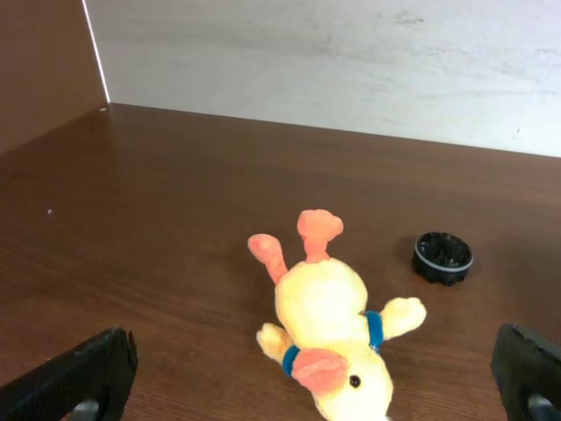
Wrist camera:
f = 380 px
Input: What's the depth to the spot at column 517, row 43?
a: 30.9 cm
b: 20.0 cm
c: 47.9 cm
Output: c
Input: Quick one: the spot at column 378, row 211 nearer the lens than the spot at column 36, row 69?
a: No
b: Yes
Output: b
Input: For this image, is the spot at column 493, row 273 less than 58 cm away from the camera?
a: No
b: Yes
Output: b
